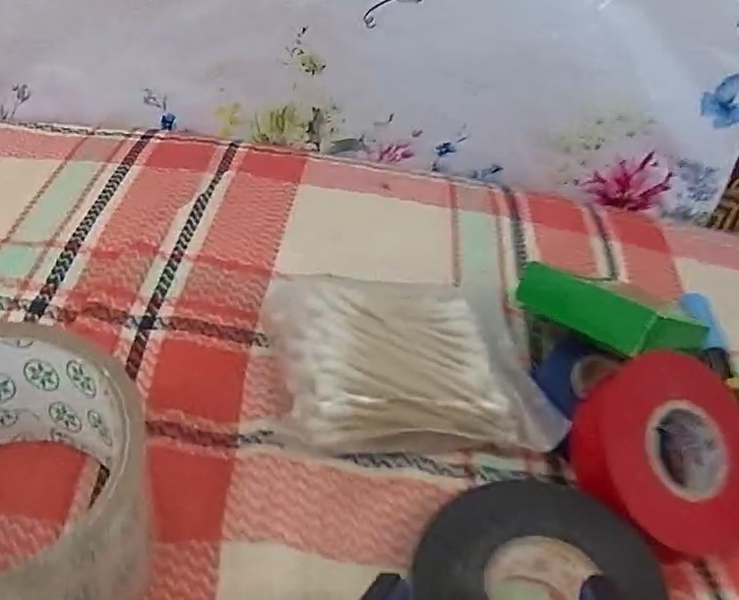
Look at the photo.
**Of the surface at (728, 49) and the surface at (558, 287), which is a longer way from the camera?**
The surface at (728, 49).

**Check whether the distance from the camera to the surface at (122, 358) is below 60 centimeters.**
Yes.

**Does the surface at (119, 324) lie farther from the camera than the surface at (57, 145)?**
No.

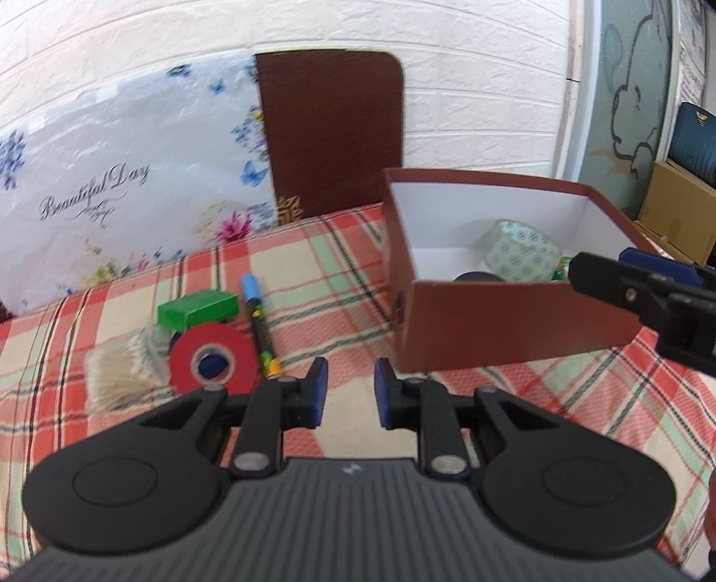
**Of the surface at (227, 217) and the surface at (266, 290), which is a longer way from the camera?**
The surface at (227, 217).

**Check whether the distance from the camera to the surface at (480, 320) is below 10 centimeters.**
No.

**Does the surface at (235, 136) lie farther from the camera than the surface at (527, 142)?**
No.

